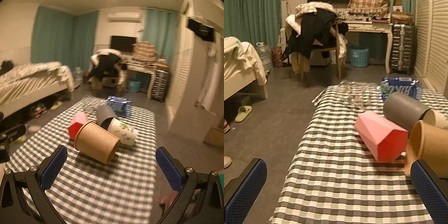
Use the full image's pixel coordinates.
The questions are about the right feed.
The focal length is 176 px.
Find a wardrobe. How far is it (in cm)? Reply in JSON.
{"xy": [438, 15], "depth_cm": 135.9}
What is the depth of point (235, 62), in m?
1.201
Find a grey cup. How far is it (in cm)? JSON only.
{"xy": [404, 109], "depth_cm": 33.4}
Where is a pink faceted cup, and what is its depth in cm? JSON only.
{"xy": [380, 139], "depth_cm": 26.2}
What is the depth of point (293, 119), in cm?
137.0
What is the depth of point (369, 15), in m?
2.222
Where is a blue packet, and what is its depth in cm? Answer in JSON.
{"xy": [400, 86], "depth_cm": 43.9}
